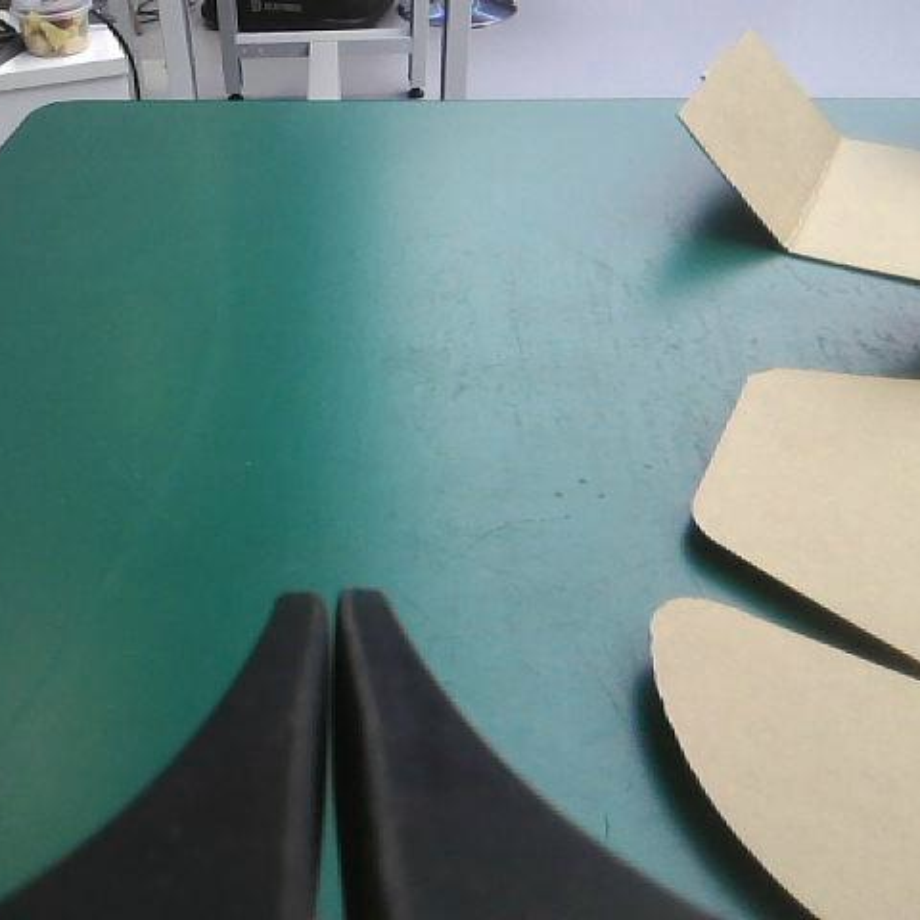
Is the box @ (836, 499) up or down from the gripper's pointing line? Down.
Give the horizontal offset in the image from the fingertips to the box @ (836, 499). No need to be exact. Right: 21 centimetres.
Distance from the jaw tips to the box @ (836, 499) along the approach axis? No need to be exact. Roughly 25 centimetres.
